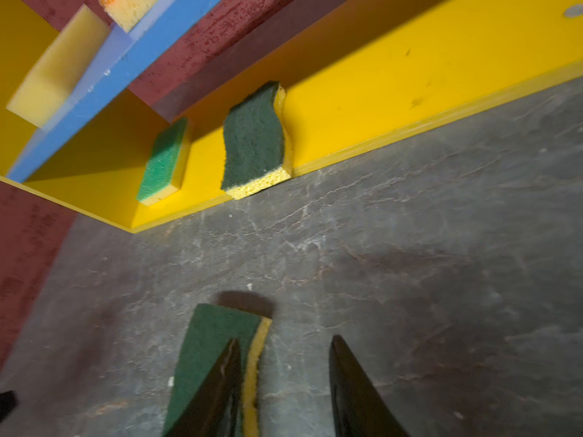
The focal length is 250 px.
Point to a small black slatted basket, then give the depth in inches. I don't see a small black slatted basket.
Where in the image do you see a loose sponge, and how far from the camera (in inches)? (212,341), 6.9 inches
